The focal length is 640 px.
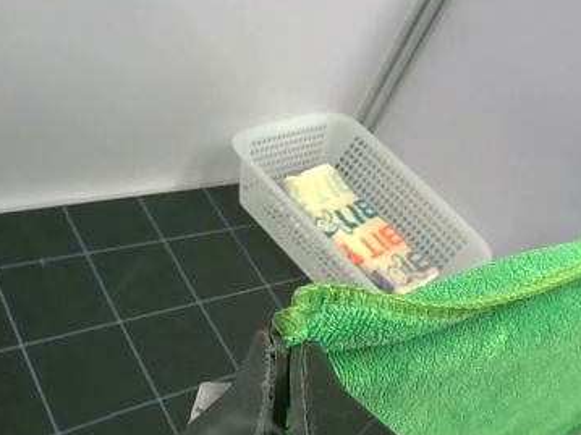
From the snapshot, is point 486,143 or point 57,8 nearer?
point 57,8

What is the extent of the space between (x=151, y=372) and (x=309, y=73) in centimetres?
48.3

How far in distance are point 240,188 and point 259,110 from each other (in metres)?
0.12

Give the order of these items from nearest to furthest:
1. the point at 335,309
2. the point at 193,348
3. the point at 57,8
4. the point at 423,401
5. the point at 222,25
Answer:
the point at 335,309 < the point at 423,401 < the point at 57,8 < the point at 193,348 < the point at 222,25

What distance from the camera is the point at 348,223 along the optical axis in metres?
0.97

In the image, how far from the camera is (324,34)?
89.6 cm

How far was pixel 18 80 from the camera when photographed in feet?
2.25

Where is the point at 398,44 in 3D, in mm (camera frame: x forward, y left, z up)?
(987, -165, 262)

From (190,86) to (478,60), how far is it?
16.05 inches

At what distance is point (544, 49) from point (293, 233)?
40.9cm

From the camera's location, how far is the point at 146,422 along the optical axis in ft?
2.11

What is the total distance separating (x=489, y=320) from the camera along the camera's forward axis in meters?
0.19

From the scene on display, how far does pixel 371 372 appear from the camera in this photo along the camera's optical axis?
16.7 cm

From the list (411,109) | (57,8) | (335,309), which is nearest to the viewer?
(335,309)

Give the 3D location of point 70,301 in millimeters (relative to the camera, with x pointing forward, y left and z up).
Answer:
(717, 249, -96)

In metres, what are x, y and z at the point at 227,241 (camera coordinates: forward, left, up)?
(0.883, 0.087, -0.035)

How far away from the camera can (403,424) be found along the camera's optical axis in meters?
0.19

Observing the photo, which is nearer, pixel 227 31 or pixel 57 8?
pixel 57 8

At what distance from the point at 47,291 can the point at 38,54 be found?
256mm

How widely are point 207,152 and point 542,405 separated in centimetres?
73.2

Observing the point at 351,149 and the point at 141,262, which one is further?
the point at 351,149

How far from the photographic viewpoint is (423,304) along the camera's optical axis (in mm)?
164

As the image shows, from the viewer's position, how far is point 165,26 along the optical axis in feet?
2.44
